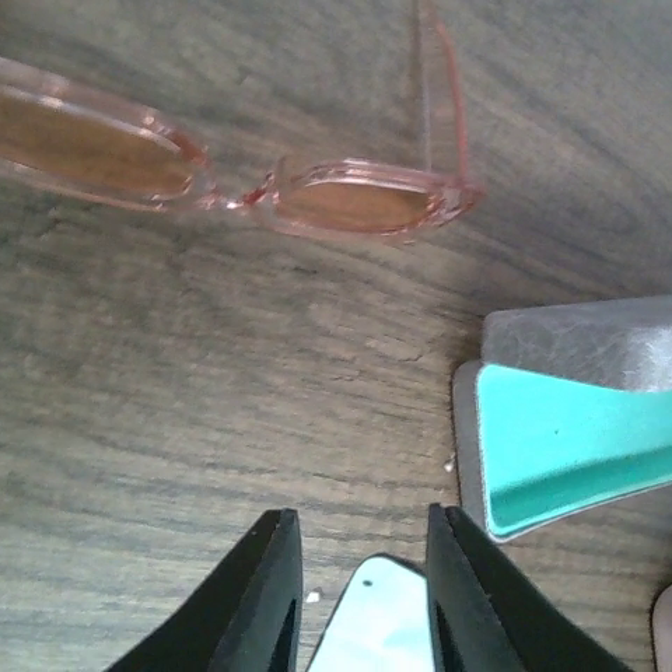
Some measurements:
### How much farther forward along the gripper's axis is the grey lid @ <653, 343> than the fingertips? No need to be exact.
Approx. 0.05 meters

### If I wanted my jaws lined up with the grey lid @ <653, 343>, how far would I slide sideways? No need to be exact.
Right by 0.07 meters

